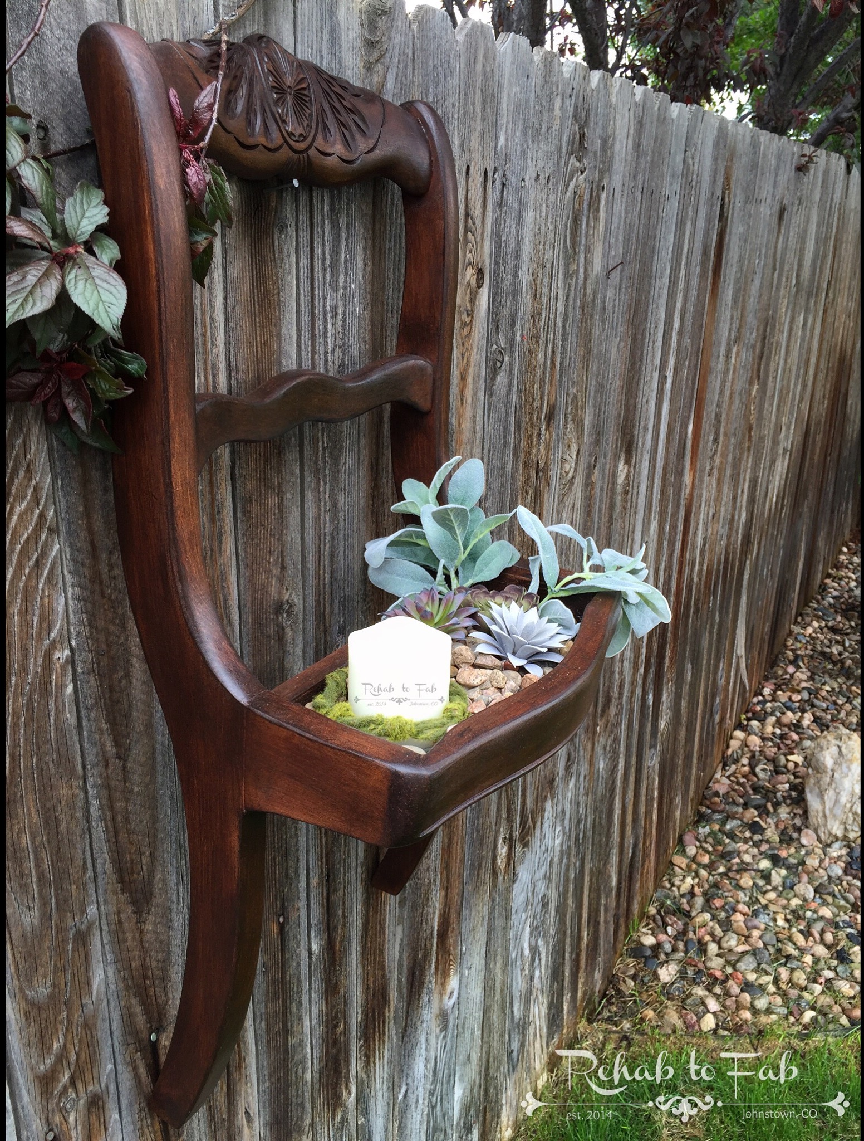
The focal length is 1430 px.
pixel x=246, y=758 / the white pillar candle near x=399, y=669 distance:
13.2 cm
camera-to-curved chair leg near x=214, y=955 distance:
112.6 cm
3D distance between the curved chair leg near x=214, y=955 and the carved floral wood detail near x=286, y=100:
66.5 cm
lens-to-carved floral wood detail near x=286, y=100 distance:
108.8 cm
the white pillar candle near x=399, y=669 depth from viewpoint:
107.7 cm
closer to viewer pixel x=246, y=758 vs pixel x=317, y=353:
Pixel x=246, y=758
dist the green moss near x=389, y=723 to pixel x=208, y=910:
21.5 cm
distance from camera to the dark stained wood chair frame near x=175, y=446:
101.4 cm
